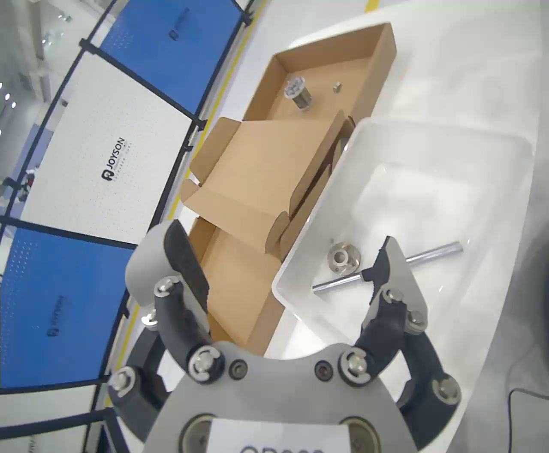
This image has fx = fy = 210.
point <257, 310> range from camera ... 42.7 centimeters
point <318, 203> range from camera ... 32.0 centimeters
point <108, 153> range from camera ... 154.6 centimeters
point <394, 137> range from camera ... 31.4 centimeters
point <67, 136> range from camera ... 134.0 centimeters
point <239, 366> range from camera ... 6.3 centimeters
